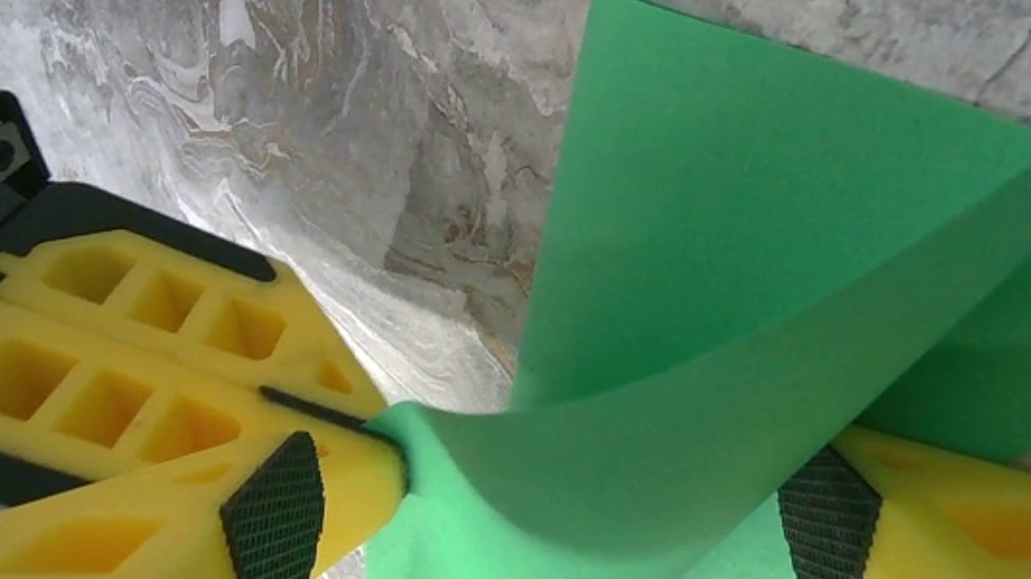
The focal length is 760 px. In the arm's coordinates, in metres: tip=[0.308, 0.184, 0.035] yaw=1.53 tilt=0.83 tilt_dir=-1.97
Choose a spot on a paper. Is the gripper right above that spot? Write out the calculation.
Paper: pixel (753, 255)
Going straight down, the gripper lands at: (660, 403)
Offset right in the picture ≈ 0.014 m
Offset up in the picture ≈ 0.025 m
Picture right, in the arm's axes = (cos(yaw), sin(yaw)) = (cos(1.53), sin(1.53)) = (0.041, 0.999)
Picture up, in the arm's axes = (-sin(yaw), cos(yaw)) = (-0.999, 0.041)
Move = offset right * picture right + offset up * picture up = 0.014 * (0.041, 0.999) + 0.025 * (-0.999, 0.041) = (-0.024, 0.015) m
Target = tip + move = (0.308, 0.184) + (-0.024, 0.015) = (0.284, 0.199) m
Distance to move = sqrt((-0.024)^2 + 0.015^2) = 0.028 m
Lined up (within 0.02 m)? 0.028 >= 0.02, so no
